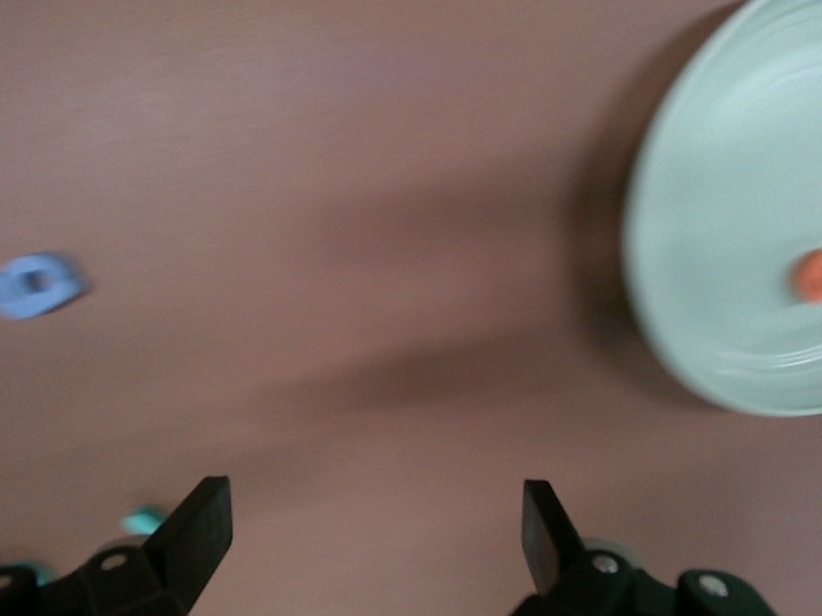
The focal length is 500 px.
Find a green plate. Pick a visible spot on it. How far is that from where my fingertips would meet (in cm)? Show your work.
Where the fingertips would meet: pixel (381, 490), depth ~ 16.4 cm
Green plate: pixel (723, 217), depth ~ 22.8 cm
Ahead = object depth - fingertip depth = 22.8 - 16.4 = 6.4 cm
Right of the fingertips ~ 15.4 cm
Down from the fingertips ~ -10.3 cm
Distance = sqrt(ahead**2 + right**2 + down**2) = sqrt(6.4**2 + 15.4**2 + (-10.3)**2) = 19.6 cm
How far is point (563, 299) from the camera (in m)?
0.241
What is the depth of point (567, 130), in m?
0.218
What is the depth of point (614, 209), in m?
0.230
